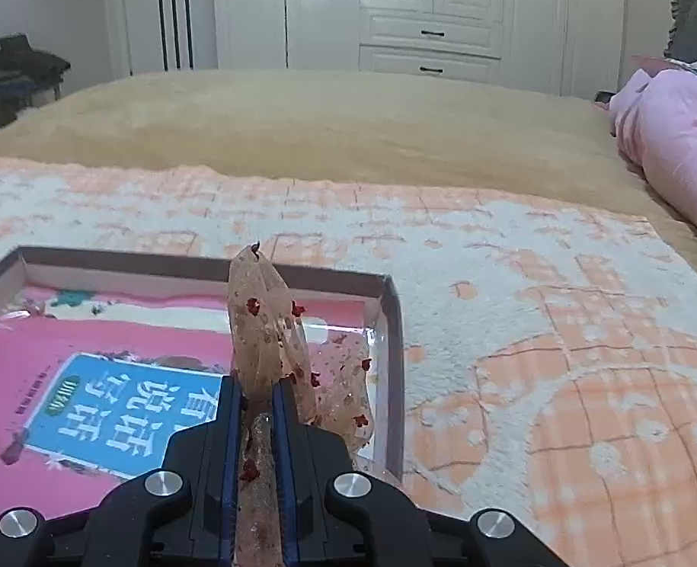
> Pick the farther one: the sheer bow at column 267, row 340 or the bed at column 336, row 119.
Out of the sheer bow at column 267, row 340 and the bed at column 336, row 119, the one further from the camera is the bed.
> How far is it from the sheer bow at column 267, row 340 over to the bed at column 336, row 119? Round it.
A string stretched from the sheer bow at column 267, row 340 to the bed at column 336, row 119 would measure 0.80 m.
> How far do you reckon the surface at column 71, row 511 is from the surface at column 151, row 27? Round it.
distance from the surface at column 71, row 511 to the surface at column 151, row 27 is roughly 3.36 m
> From this vantage point, how far off is the surface at column 34, row 322? Round it.
The camera is separated from the surface at column 34, row 322 by 0.29 m.
> distance camera the surface at column 131, row 264
Round it.
The estimated depth of the surface at column 131, row 264 from the camera is 0.32 m.
> distance from camera to the surface at column 151, row 27? Round it.
The image puts the surface at column 151, row 27 at a depth of 2.68 m.
